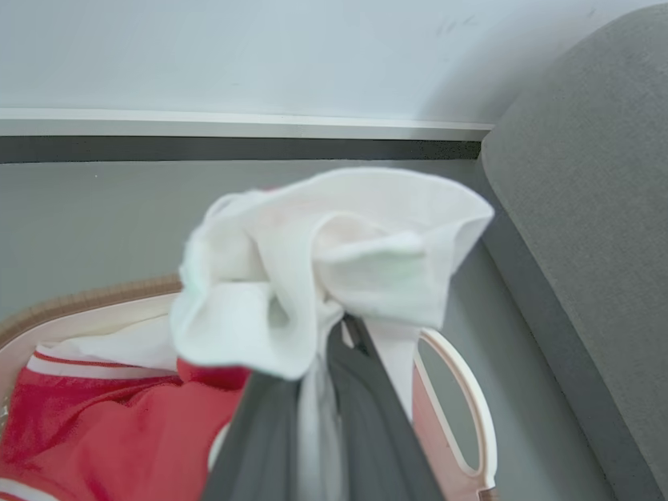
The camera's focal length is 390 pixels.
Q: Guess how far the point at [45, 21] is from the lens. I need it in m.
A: 0.318
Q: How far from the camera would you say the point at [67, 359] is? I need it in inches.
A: 8.9
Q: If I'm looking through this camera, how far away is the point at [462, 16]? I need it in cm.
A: 45.8
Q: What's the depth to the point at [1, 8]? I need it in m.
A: 0.298
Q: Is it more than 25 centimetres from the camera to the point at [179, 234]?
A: yes
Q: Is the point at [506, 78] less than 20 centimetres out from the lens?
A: no
